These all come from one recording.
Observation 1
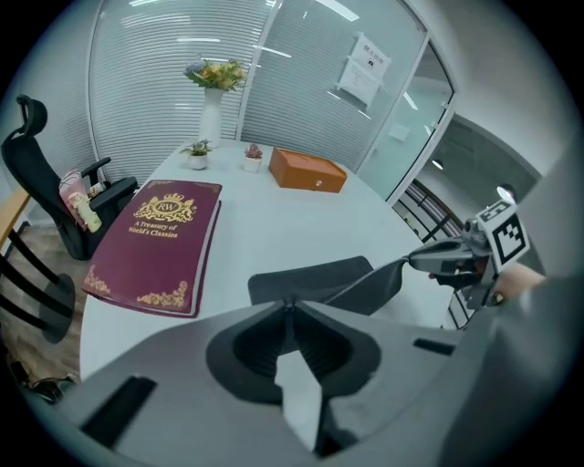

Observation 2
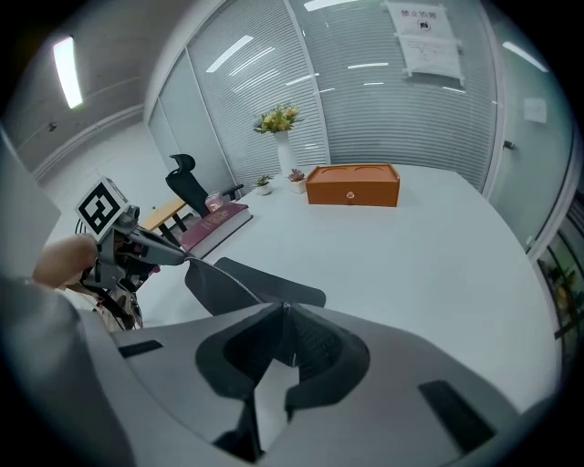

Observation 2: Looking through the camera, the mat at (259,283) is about 23.2 cm away.
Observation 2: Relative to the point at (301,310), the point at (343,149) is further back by 70.1 cm.
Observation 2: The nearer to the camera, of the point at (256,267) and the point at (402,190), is the point at (256,267).
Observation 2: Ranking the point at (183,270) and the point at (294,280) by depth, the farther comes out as the point at (183,270).
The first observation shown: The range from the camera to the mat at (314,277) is 21.8 cm.
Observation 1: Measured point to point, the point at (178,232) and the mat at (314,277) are 20.8 cm apart.
